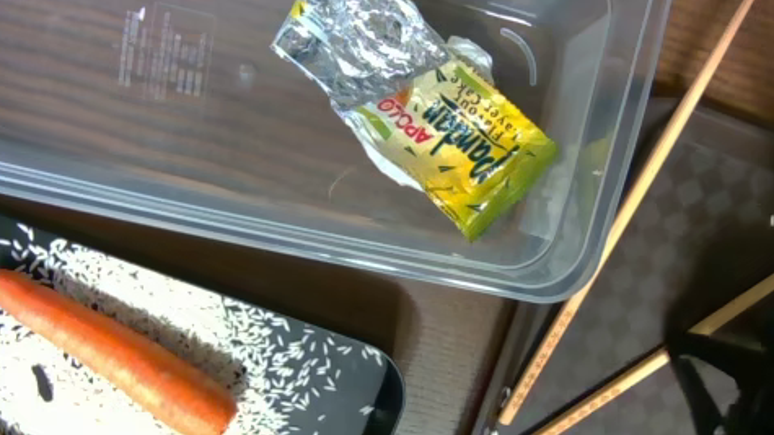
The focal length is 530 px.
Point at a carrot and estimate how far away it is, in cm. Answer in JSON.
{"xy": [163, 383], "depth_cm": 25.8}
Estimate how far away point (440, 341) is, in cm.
29.0
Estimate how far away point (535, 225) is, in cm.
23.6
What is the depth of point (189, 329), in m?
0.277
